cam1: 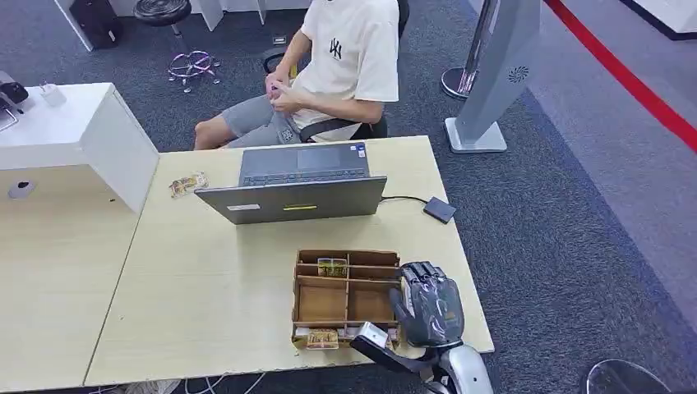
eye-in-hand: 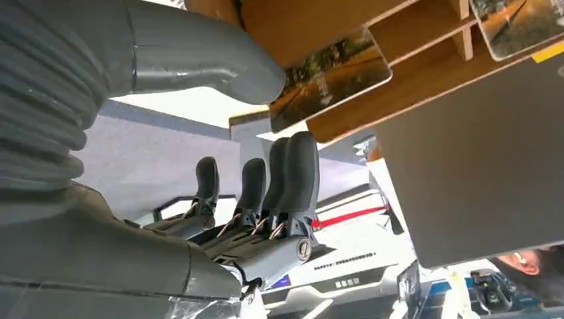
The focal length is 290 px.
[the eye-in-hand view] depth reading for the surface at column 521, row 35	12.1 centimetres
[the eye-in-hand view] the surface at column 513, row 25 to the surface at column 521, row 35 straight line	0.6 centimetres
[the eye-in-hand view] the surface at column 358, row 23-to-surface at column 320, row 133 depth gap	5.5 centimetres
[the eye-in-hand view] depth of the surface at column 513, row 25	12.1 centimetres
